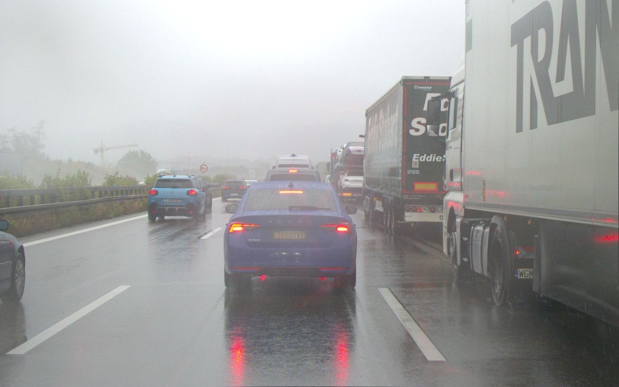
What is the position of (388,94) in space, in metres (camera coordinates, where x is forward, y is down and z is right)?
(26.39, -2.27, 1.93)

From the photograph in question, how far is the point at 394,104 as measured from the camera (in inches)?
1040

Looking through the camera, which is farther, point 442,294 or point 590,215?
point 442,294

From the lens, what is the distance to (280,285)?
13759mm

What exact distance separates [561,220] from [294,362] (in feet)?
16.1

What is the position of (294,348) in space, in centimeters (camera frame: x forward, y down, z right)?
(1369, 195, -16)

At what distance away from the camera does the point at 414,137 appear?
26.4 m

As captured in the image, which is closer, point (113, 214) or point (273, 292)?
point (273, 292)

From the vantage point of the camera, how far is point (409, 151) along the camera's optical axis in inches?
1039

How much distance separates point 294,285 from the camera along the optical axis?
1378 cm

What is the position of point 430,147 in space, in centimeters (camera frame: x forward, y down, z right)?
(2633, -99, 293)

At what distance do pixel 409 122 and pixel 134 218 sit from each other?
602 inches

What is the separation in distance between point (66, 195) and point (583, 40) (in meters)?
27.3

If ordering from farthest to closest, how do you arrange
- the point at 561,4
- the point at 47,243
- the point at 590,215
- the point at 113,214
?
the point at 113,214
the point at 47,243
the point at 561,4
the point at 590,215

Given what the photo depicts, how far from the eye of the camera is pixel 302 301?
45.1 feet

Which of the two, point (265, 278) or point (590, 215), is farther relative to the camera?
point (265, 278)

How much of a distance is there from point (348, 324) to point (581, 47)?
5564 mm

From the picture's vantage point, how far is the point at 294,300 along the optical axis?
1376 centimetres

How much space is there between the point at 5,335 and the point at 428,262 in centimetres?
1777

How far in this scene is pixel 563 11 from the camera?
9799mm

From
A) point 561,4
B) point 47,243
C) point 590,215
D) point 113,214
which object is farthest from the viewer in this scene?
point 113,214

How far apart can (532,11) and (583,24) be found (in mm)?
2228

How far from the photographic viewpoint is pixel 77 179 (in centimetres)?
3624
